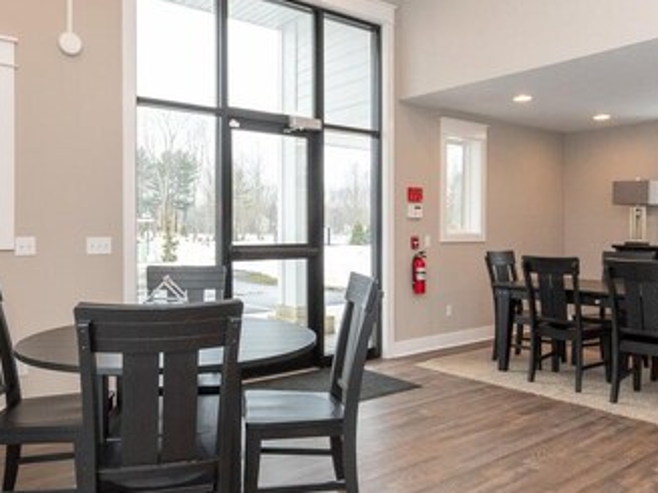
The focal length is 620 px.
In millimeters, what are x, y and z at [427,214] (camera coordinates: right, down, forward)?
(997, -327, 6156)

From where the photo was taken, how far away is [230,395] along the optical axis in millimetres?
1879

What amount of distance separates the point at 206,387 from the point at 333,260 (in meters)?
2.81

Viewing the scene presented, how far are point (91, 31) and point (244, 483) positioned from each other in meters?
3.10

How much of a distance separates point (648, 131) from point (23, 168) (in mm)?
6332

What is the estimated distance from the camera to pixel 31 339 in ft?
8.73

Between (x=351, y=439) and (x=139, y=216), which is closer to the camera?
(x=351, y=439)

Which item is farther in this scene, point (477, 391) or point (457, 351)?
point (457, 351)

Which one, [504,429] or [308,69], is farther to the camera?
[308,69]

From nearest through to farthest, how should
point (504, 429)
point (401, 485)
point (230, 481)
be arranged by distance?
point (230, 481) < point (401, 485) < point (504, 429)

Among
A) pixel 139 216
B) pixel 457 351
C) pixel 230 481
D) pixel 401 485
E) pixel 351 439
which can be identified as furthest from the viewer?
pixel 457 351

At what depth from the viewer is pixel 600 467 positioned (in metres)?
3.11

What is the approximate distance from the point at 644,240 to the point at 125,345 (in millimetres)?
6554

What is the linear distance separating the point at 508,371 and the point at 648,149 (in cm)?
345

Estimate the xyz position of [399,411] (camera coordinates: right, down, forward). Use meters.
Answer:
(0.47, 1.09, 4.10)

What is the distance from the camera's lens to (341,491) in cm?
283

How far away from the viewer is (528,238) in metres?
7.25

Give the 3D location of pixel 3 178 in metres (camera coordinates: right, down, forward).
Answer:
(-1.94, -0.41, 3.73)

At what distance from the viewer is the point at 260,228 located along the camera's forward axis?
16.4ft

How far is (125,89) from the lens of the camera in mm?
4193

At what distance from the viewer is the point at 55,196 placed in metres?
3.92

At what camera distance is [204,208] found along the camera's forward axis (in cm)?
470

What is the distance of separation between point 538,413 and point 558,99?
3105mm
